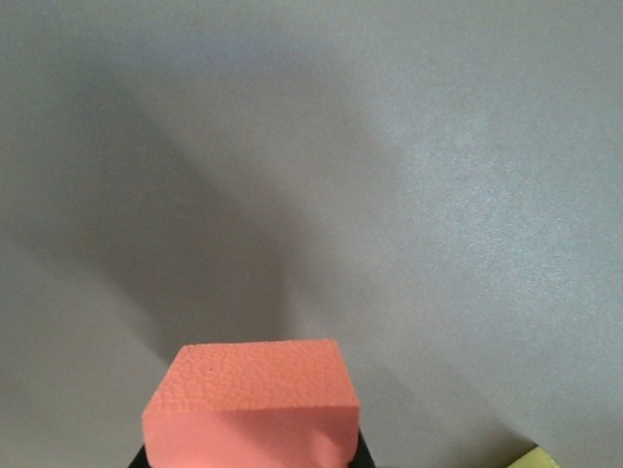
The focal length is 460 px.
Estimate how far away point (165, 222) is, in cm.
22.2
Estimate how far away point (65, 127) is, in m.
0.214
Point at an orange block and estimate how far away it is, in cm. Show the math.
Pixel: (252, 423)
Endpoints: (146, 447), (355, 447)
Apparent size = 355 - 146 = 209 px
True size ≈ 5.9 cm
Depth = focal length * true size / apparent size = 460 * 5.9 / 209 = 13.0 cm
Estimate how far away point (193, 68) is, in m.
0.200
